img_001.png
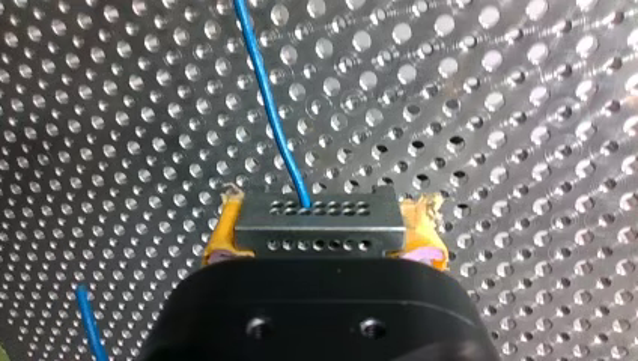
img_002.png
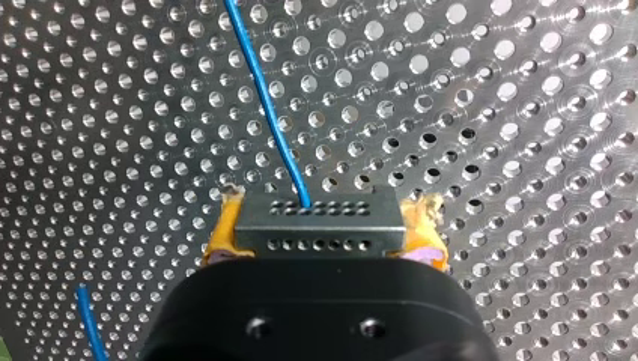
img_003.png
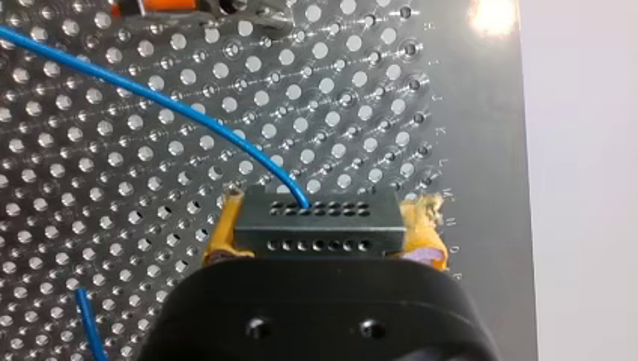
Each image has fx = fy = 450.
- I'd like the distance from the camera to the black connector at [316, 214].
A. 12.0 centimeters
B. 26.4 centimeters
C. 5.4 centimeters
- A. 12.0 centimeters
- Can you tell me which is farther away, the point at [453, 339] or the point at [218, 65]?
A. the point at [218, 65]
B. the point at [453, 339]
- A. the point at [218, 65]
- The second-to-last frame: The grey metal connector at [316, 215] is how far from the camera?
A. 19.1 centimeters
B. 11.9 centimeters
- B. 11.9 centimeters
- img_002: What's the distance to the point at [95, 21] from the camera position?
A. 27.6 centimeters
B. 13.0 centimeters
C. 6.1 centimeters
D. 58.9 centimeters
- A. 27.6 centimeters
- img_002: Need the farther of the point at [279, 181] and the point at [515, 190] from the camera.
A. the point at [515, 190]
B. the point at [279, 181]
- B. the point at [279, 181]
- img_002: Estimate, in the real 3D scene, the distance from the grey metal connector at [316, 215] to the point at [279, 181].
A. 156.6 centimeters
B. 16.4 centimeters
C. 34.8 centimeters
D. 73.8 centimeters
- B. 16.4 centimeters
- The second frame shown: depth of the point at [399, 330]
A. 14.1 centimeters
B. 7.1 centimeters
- B. 7.1 centimeters
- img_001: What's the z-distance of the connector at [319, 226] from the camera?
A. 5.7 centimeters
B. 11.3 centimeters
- B. 11.3 centimeters
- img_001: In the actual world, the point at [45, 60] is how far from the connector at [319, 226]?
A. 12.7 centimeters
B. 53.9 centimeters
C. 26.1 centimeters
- C. 26.1 centimeters
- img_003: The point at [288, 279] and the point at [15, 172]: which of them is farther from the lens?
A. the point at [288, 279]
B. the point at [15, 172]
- B. the point at [15, 172]
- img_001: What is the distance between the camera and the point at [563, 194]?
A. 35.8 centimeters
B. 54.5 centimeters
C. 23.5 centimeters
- C. 23.5 centimeters
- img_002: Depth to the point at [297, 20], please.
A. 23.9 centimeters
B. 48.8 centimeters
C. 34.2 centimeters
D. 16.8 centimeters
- A. 23.9 centimeters
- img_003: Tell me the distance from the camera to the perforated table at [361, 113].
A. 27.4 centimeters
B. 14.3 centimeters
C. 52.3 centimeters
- A. 27.4 centimeters
